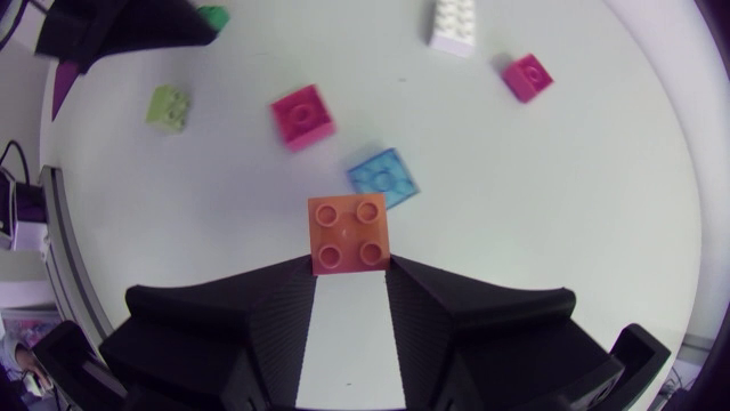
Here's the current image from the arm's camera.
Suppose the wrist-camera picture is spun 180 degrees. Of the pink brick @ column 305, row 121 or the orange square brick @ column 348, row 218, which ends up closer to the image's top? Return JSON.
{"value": "the orange square brick"}
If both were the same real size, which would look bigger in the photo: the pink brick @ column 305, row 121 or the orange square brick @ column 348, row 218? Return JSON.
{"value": "the orange square brick"}
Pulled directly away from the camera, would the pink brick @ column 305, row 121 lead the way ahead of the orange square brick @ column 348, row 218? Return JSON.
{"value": "yes"}
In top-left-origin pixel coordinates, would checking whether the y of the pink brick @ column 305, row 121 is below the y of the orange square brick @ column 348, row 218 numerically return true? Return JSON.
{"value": "yes"}
